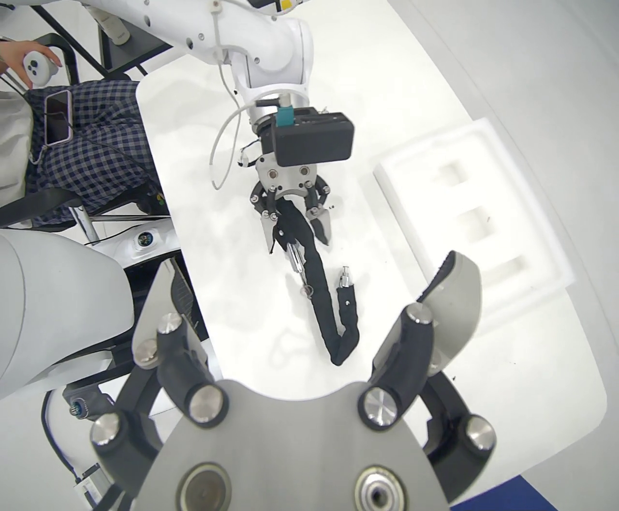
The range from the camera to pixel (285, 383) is 383 millimetres.
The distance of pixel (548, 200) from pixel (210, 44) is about 1363 millimetres.
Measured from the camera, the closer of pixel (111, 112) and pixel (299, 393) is pixel (299, 393).
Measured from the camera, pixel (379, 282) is 392 millimetres away.
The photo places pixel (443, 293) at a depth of 79 millimetres.
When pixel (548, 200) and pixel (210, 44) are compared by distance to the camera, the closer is pixel (210, 44).
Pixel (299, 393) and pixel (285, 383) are 28 millimetres apart.
